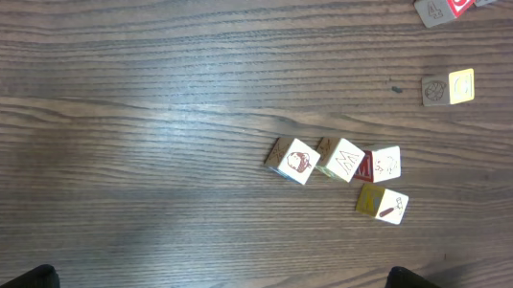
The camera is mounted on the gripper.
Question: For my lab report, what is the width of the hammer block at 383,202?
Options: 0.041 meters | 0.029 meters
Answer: 0.029 meters

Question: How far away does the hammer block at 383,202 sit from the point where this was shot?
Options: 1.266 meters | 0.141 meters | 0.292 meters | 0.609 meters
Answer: 0.292 meters

